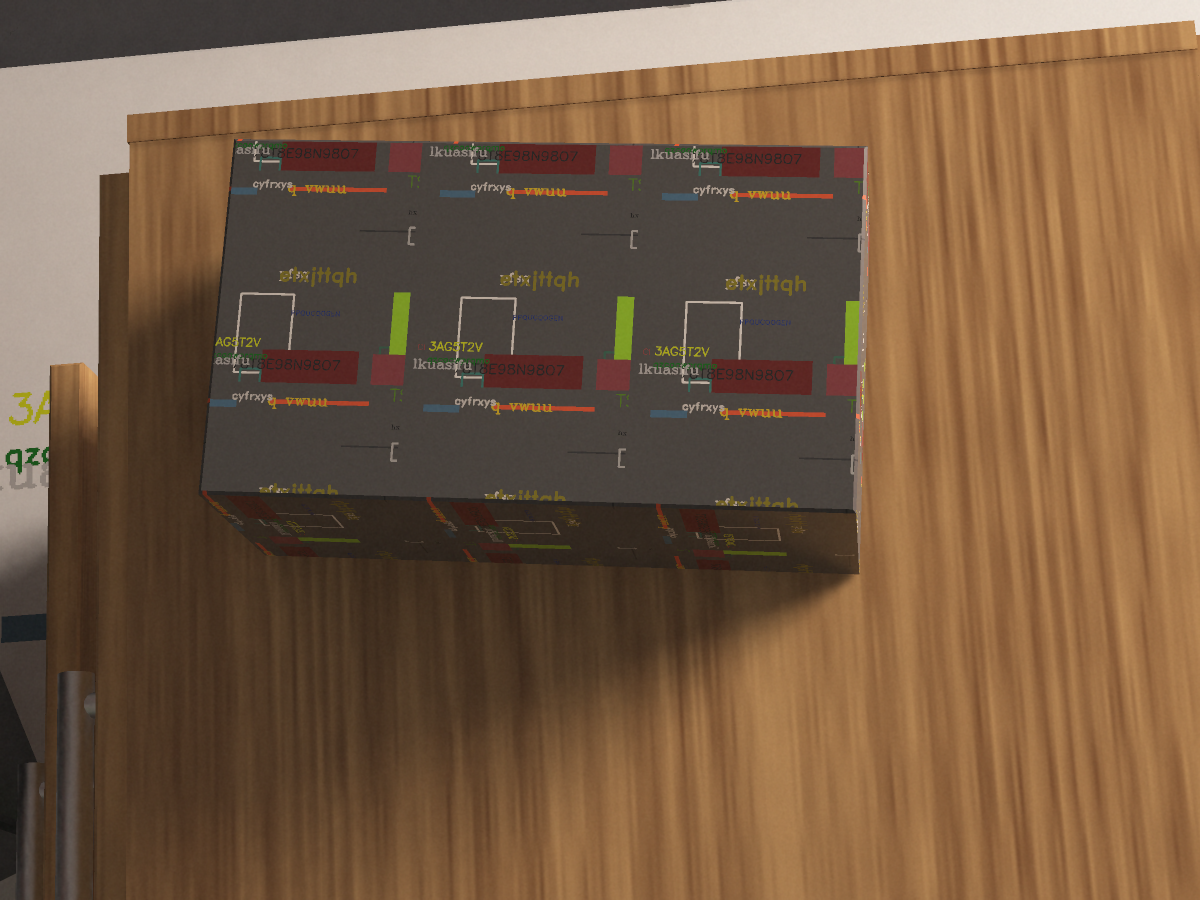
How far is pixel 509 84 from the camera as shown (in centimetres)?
68.6

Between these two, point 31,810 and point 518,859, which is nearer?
point 518,859

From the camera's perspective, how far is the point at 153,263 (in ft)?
2.246

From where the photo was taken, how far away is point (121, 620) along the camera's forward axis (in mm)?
670

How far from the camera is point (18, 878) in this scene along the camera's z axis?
0.899 meters

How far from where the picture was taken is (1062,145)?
2.179ft

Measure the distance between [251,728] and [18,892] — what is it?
0.952ft

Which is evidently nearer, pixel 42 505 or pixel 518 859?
pixel 518 859

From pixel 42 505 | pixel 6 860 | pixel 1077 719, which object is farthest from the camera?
pixel 42 505

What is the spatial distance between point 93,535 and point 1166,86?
40.6cm

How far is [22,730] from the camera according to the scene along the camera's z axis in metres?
1.006

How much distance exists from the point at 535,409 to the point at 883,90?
153 mm

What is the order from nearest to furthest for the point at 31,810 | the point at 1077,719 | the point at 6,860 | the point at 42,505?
the point at 1077,719 → the point at 31,810 → the point at 6,860 → the point at 42,505

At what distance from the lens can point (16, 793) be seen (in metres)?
0.954

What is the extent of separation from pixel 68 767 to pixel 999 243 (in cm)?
31.1

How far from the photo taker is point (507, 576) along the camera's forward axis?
2.133 ft

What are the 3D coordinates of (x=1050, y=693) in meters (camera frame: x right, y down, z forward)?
(0.114, 0.061, 0.627)

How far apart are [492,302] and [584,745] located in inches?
4.71

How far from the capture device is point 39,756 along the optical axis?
100.6 cm

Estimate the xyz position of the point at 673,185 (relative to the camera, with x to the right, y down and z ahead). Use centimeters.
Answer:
(1.8, -6.4, 60.1)

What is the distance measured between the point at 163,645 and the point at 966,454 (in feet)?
0.710

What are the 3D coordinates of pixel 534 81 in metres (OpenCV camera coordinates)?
(-0.018, -0.102, 0.685)

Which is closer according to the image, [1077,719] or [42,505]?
[1077,719]
